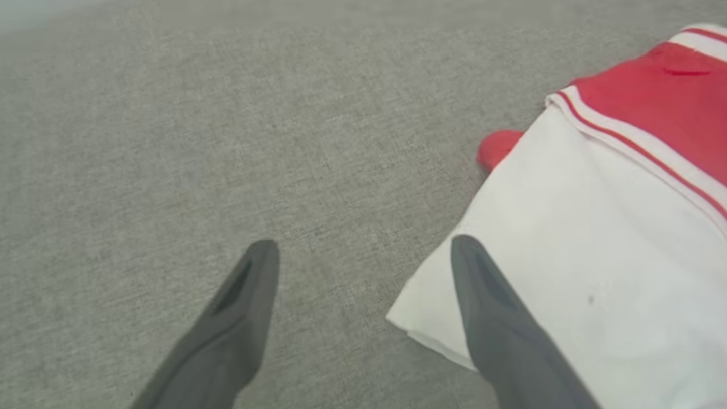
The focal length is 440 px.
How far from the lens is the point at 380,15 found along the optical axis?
0.255m

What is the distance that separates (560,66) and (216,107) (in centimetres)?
17.8

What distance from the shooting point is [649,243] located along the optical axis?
0.144 metres

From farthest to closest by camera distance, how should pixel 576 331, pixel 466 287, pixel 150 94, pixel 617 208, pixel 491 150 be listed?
pixel 150 94, pixel 491 150, pixel 617 208, pixel 576 331, pixel 466 287

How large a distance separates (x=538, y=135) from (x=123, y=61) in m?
0.224

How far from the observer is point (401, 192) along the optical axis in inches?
7.41

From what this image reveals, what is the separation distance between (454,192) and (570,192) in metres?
0.047

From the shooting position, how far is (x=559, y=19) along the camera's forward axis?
0.247m

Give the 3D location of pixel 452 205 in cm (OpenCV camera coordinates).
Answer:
(3.8, 0.1, 18.4)

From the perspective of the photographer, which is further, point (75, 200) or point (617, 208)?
point (75, 200)

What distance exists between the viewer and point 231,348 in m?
0.075

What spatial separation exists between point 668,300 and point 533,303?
0.140 ft

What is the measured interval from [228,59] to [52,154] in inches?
3.83

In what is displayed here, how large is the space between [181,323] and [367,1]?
0.681 feet

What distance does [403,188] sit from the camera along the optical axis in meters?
0.190

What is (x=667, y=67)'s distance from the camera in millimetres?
201

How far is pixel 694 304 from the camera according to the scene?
13.3 centimetres

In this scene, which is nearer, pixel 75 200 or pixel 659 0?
pixel 75 200

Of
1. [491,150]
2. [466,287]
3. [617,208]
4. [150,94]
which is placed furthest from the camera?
[150,94]

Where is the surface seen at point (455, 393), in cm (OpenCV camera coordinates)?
(3.2, 6.6, 14.7)

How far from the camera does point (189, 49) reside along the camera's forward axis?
0.818 ft

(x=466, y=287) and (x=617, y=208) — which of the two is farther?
(x=617, y=208)

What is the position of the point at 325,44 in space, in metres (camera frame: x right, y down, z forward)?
(-0.021, -0.088, 0.243)
